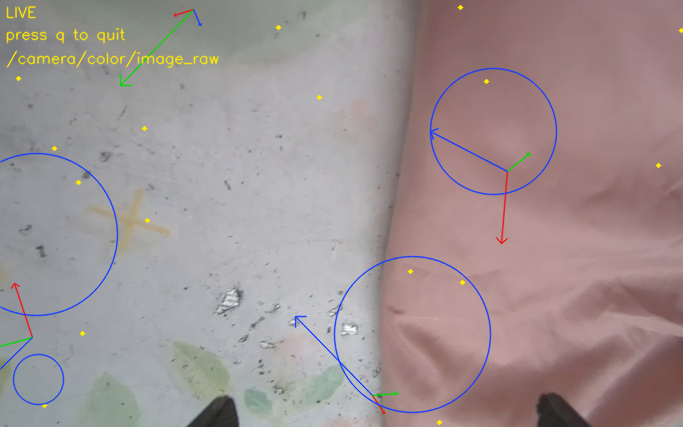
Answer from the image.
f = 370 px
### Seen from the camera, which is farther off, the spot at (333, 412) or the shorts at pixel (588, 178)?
The spot at (333, 412)

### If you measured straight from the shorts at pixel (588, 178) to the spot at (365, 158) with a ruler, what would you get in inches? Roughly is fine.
Approx. 4 in

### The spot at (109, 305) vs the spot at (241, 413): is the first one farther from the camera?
No

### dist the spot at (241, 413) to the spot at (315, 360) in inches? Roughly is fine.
Approx. 2 in

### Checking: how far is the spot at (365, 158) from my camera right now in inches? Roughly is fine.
Approx. 7 in

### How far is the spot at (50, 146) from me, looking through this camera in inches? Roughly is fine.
Approx. 7 in

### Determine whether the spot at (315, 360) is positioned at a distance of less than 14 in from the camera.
Yes

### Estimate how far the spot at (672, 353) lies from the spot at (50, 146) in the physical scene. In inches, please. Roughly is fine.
Approx. 13 in

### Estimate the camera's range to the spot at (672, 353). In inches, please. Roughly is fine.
Approx. 8 in

